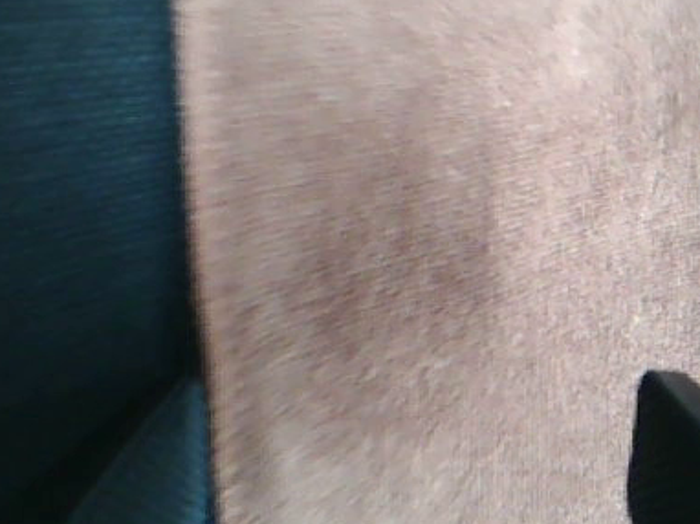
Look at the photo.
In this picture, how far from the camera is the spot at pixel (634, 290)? Looks like 17.5 centimetres.
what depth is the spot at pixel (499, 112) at The depth is 14.5 centimetres.
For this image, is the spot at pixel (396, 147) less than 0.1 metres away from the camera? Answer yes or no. no
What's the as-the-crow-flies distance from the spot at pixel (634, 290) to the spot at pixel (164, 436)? Best guess: 10.5 centimetres.
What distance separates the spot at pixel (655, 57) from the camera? Its depth is about 16.5 centimetres.
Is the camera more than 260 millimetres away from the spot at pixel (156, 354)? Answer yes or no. no
